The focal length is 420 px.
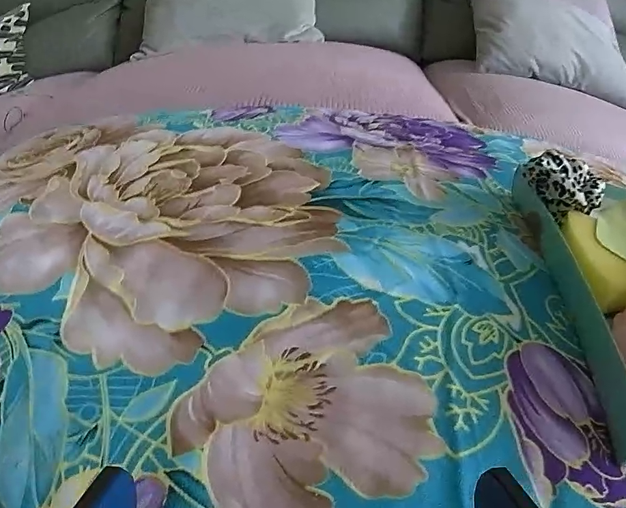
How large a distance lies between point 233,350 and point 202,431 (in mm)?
45

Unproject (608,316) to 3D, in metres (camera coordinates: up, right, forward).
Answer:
(-0.026, 0.175, 0.202)

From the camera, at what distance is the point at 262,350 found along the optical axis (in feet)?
0.62

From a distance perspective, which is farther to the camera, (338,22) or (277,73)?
(338,22)

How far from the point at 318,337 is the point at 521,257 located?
15.0 cm

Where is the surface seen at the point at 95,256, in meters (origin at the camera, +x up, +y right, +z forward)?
(0.004, -0.139, 0.246)

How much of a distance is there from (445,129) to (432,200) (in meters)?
0.17

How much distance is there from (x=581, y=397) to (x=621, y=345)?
41mm

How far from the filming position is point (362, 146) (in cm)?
37.0

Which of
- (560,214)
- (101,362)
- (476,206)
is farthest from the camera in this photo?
(476,206)

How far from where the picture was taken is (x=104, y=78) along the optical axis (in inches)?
27.37

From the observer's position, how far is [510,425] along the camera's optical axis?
0.525 ft

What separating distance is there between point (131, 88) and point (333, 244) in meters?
0.53

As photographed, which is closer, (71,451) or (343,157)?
(71,451)

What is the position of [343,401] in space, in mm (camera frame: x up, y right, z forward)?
(-62, 13, 168)

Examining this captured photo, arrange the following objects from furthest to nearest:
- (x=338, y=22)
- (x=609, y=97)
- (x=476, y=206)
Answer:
(x=338, y=22)
(x=609, y=97)
(x=476, y=206)

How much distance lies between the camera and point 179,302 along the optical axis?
216 millimetres

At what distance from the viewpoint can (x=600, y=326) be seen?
0.17 metres

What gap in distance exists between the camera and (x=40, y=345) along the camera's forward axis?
188 millimetres

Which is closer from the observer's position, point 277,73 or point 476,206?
point 476,206

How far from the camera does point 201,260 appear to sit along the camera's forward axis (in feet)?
0.79

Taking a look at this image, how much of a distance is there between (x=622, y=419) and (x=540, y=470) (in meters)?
0.05

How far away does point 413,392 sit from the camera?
172mm
